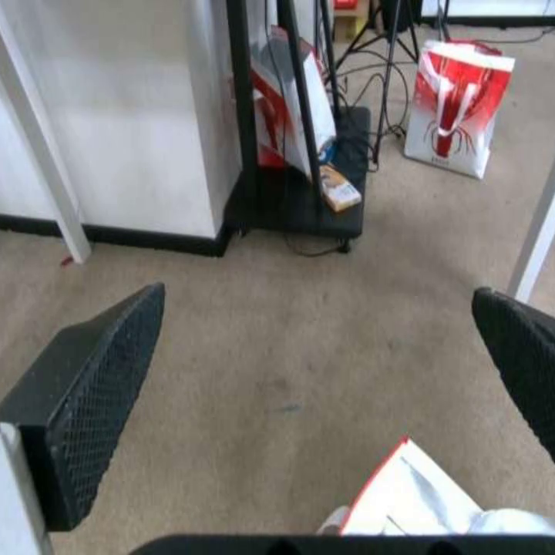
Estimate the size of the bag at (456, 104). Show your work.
Actual size ≈ 25.6 cm
Edges: (414, 93), (495, 115)
Size in the image = √((495 − 414)² + (115 − 93)²) = 84 px
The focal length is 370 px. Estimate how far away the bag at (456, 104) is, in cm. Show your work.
Depth = focal length × actual size ÷ size in the image = 370 × 25.6 ÷ 84 = 112.8 cm
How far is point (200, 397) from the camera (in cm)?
80.8
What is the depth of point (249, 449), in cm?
73.2
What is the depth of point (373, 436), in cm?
73.7
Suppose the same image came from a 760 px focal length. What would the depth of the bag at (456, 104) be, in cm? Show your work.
Depth = focal length × actual size ÷ size in the image = 760 × 25.6 ÷ 84 = 231.6 cm
